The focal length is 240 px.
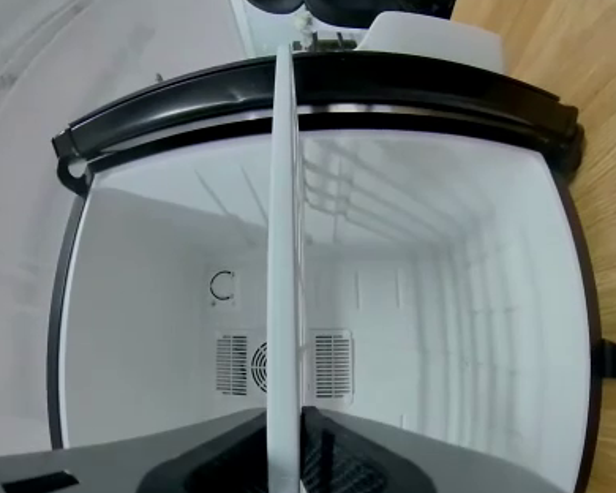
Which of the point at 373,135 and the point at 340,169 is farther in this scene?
the point at 340,169

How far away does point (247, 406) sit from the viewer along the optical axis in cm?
27.3

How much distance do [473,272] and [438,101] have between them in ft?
0.69

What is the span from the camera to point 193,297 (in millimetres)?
305

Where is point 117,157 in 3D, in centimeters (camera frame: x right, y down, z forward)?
(-16.7, -8.6, 17.7)

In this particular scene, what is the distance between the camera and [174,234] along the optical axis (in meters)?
0.27

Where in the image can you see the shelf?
(285,248)

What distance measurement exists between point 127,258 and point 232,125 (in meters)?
0.16

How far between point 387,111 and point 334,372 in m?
0.29

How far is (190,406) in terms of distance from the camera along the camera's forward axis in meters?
0.25

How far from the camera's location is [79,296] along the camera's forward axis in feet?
0.48

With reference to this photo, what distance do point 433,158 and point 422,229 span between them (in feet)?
0.42

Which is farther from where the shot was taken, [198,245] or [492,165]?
[198,245]

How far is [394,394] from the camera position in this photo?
10.76 inches

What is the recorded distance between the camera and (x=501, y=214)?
0.689 feet

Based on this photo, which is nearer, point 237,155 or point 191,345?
point 237,155

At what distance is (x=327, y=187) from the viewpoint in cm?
21.8

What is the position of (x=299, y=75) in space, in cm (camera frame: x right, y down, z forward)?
(-0.5, -11.4, 14.6)
